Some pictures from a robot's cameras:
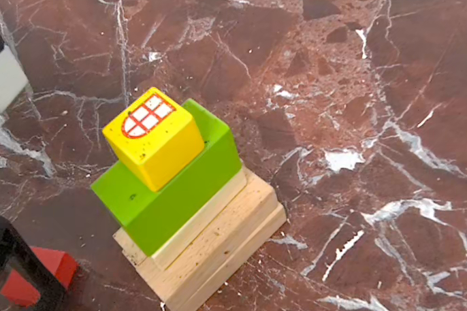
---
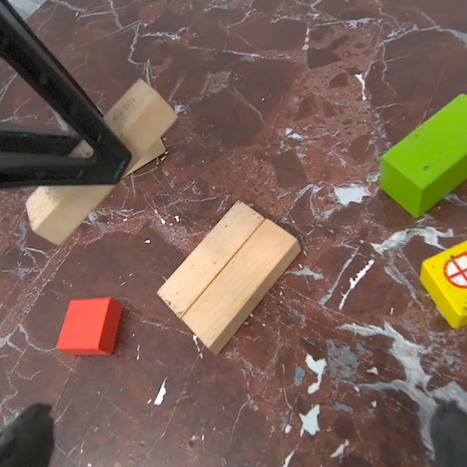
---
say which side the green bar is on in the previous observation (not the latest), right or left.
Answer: Left
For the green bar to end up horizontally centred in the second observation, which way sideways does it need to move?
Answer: Left
